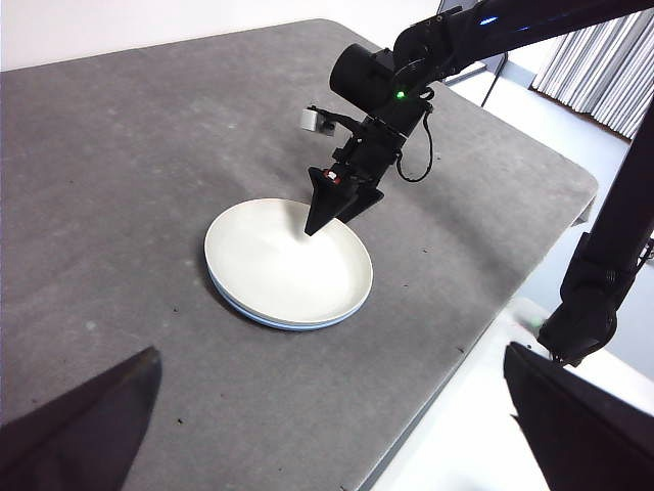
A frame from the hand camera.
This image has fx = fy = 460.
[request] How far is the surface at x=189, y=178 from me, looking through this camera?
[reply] around 65.4 cm
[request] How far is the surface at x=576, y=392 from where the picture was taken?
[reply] around 9.3 cm
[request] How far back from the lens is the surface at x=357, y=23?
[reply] around 132.3 cm
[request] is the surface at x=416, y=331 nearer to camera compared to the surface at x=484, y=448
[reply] nope
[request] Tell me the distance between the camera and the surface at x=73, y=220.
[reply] around 55.1 cm
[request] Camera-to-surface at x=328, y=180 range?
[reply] around 55.2 cm
